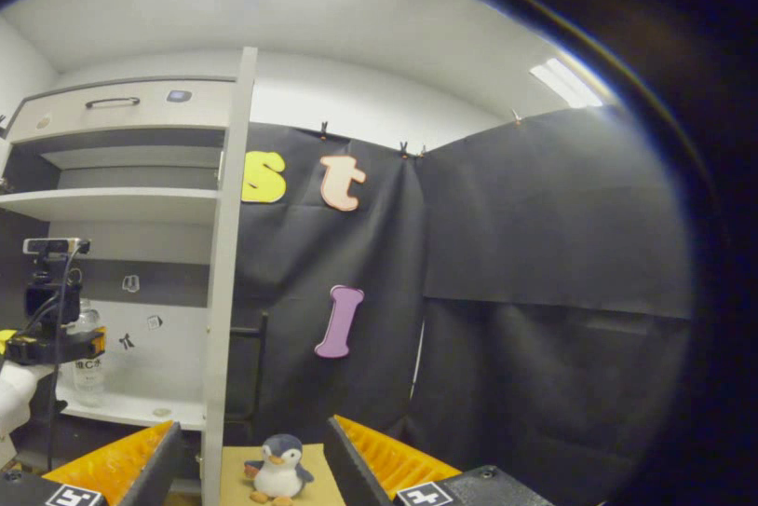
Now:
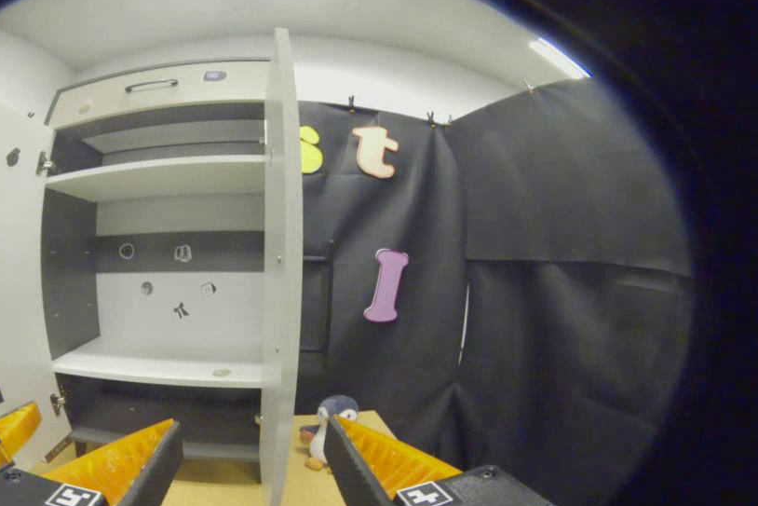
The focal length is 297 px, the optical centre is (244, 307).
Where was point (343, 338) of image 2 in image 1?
[290, 375]
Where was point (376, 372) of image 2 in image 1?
[324, 407]
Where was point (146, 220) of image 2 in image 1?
[95, 246]
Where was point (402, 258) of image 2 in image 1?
[357, 295]
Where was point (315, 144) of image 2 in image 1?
[279, 172]
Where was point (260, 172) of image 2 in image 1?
[211, 204]
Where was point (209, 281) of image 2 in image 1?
[156, 314]
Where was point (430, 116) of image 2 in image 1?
[403, 147]
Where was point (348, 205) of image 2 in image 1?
[307, 238]
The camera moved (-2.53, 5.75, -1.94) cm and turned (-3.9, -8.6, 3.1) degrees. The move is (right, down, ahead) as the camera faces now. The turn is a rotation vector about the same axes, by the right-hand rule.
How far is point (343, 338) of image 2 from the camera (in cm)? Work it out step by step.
Same point in image 1: (290, 375)
Lens distortion: too large to triangulate
Depth ≈ 101.7 cm
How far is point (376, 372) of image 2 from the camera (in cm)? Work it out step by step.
Same point in image 1: (324, 407)
Lens distortion: too large to triangulate
Depth ≈ 101.8 cm
